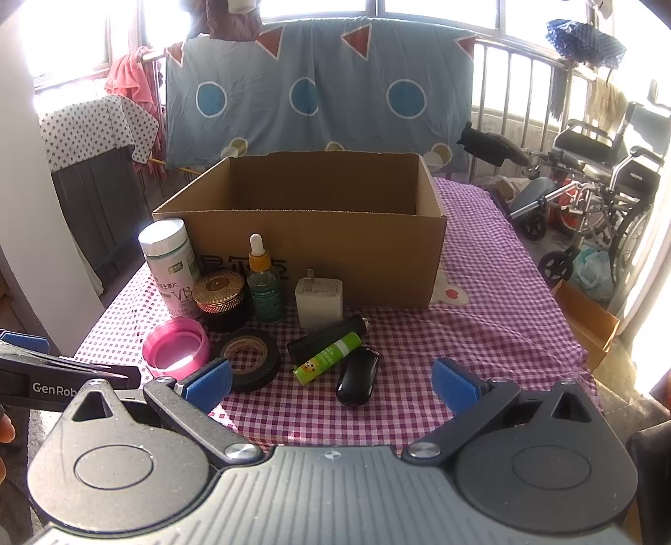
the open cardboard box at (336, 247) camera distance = 0.288 m
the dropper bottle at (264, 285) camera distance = 0.285 m
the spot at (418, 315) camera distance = 0.318 m
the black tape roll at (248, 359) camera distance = 0.272 m
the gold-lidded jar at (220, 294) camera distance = 0.287 m
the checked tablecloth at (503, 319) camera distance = 0.306 m
